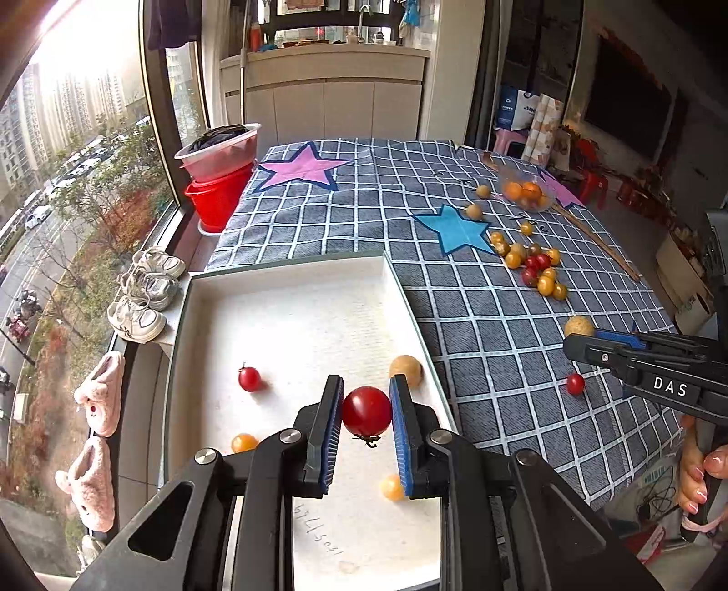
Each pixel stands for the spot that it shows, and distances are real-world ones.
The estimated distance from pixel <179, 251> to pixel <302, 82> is 112.0 cm.
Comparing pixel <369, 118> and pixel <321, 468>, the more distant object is pixel <369, 118>.
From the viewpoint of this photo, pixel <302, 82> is 114.5 cm away.
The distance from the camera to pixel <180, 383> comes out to 19.0 cm.
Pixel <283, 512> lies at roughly 5.0 cm from the camera.
